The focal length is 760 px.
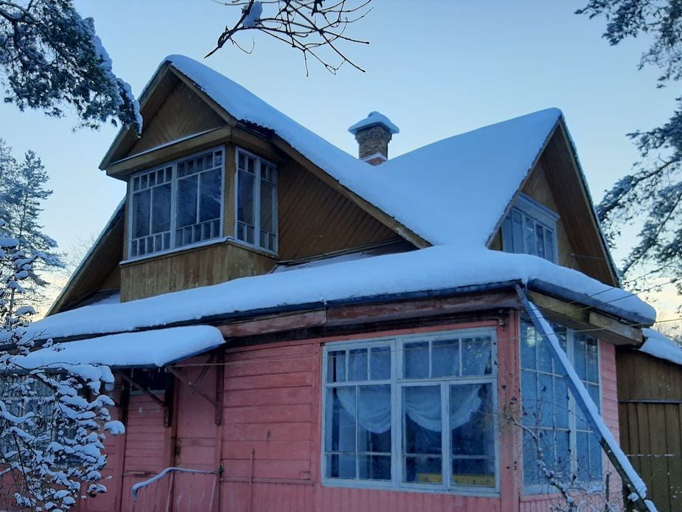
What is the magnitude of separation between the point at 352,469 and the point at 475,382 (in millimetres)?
1766

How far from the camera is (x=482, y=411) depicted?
7.73 m

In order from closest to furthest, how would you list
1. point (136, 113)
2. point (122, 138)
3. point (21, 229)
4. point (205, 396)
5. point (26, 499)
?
point (26, 499) → point (136, 113) → point (205, 396) → point (122, 138) → point (21, 229)

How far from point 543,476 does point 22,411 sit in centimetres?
602

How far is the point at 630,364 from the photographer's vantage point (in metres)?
11.1

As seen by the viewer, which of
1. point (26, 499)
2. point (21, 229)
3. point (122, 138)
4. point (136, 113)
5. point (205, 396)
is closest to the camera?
point (26, 499)

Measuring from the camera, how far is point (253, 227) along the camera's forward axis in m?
11.3

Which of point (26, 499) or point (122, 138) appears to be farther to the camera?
point (122, 138)

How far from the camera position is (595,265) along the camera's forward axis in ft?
44.2

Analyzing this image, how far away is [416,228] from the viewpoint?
9408 mm

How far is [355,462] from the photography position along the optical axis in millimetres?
8475

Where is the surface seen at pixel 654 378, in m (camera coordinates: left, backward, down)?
(-4.37, -10.89, 1.71)

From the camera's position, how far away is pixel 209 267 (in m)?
11.0

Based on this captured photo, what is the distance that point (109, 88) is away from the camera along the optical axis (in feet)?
23.5

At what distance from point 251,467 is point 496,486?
315 cm

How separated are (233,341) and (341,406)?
1.84 m

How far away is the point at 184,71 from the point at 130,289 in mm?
3578

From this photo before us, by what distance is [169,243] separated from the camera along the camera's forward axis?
1179cm

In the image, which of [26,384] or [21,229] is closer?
[26,384]

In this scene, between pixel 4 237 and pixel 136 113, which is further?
pixel 136 113

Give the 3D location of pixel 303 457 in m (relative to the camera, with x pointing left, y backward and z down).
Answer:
(0.44, -8.82, 2.32)

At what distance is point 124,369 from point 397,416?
3851 mm

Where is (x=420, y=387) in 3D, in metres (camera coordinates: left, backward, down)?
(-0.85, -8.20, 1.40)
